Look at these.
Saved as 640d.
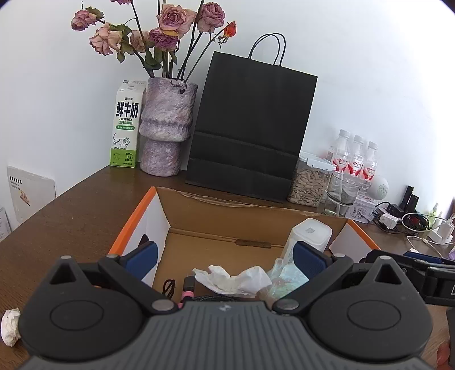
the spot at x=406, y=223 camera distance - 22.0 inches
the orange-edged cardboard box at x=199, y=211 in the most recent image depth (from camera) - 11.9 inches
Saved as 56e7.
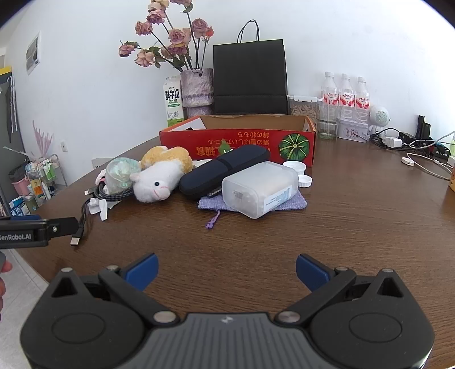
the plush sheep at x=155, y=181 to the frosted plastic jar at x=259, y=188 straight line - 5.8 inches
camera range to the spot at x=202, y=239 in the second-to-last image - 12.3 inches
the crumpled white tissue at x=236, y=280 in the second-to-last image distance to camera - 7.8 inches
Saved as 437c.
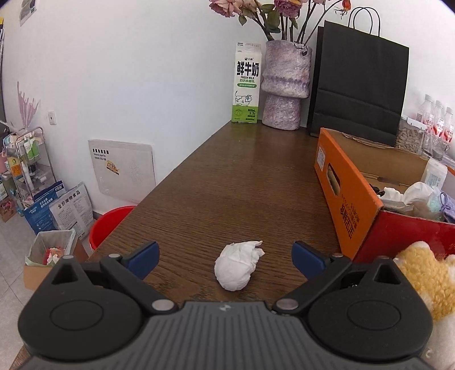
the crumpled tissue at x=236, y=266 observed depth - 5.7 inches
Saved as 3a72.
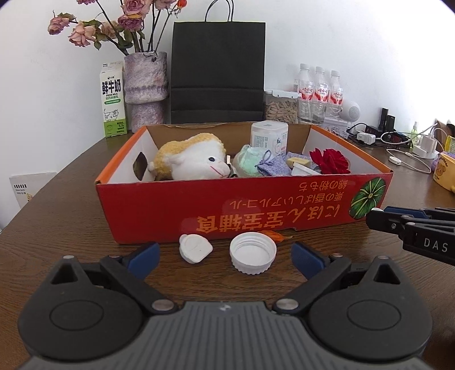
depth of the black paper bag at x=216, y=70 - 19.6 inches
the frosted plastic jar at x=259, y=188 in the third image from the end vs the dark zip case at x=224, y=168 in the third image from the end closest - the frosted plastic jar
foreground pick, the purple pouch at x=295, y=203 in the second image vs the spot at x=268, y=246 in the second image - the spot at x=268, y=246 in the second image
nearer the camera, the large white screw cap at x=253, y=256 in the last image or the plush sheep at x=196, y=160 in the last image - the large white screw cap
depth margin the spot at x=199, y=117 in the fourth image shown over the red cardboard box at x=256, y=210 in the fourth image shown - 14.3 inches
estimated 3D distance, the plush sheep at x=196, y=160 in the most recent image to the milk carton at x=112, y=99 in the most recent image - 19.0 inches
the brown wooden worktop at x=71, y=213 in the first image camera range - 11.2 inches
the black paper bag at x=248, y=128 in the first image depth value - 18.3 inches
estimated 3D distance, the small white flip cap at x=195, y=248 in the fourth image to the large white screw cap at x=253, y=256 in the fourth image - 2.0 inches
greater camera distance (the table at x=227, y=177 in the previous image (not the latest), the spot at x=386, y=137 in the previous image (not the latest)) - the spot at x=386, y=137 in the previous image (not the latest)
